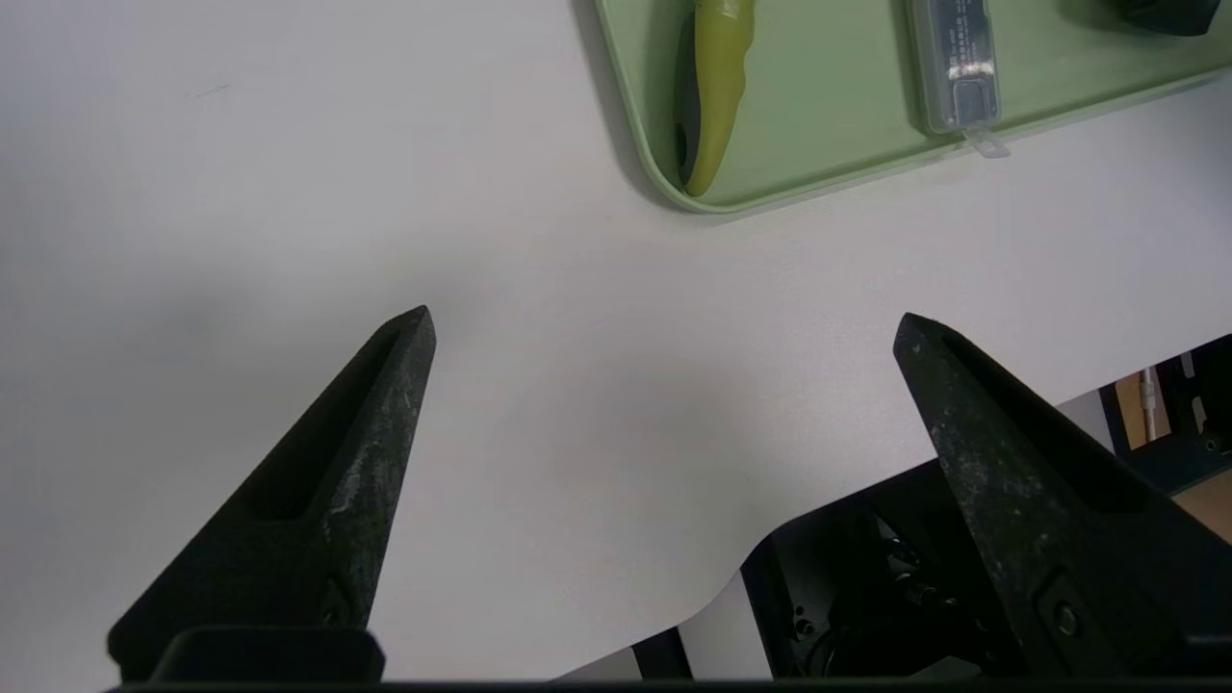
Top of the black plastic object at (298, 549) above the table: 188 millimeters
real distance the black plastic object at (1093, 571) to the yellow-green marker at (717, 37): 223 millimeters
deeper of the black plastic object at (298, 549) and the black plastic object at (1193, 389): the black plastic object at (1193, 389)
